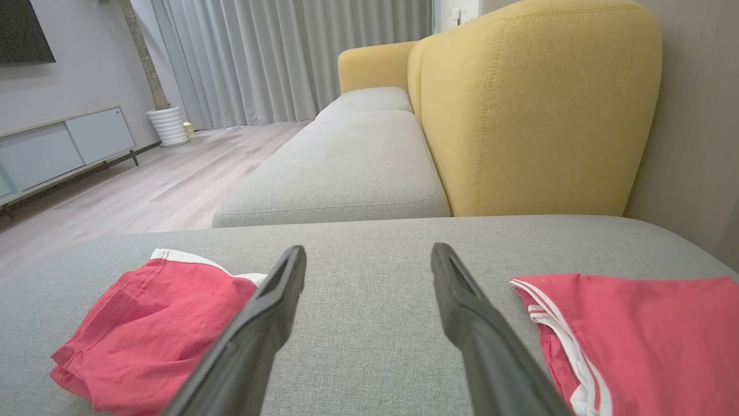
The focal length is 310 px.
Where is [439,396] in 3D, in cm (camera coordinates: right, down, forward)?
(5.4, 14.7, 23.3)

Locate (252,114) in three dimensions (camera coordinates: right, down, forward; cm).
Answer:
(-145.6, -116.5, 392.7)

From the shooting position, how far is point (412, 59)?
207.4cm

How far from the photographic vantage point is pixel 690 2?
45.7cm

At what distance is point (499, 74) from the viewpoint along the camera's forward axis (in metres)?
0.521

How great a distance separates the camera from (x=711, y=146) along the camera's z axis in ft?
1.446

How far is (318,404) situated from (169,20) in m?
4.554

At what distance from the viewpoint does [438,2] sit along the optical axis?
9.410ft

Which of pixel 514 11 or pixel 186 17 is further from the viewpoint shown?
pixel 186 17

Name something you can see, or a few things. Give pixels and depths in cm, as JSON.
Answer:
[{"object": "folded garment", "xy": [148, 330], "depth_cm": 26.1}]

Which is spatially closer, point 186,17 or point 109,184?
point 109,184

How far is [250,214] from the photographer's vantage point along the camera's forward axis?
706 millimetres

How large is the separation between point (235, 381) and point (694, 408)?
28.4 cm

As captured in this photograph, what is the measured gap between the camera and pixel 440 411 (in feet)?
0.731

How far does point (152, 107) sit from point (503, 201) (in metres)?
3.873

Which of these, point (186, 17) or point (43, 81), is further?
point (186, 17)

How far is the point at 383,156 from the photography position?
87.6 cm

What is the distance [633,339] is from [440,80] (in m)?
0.821
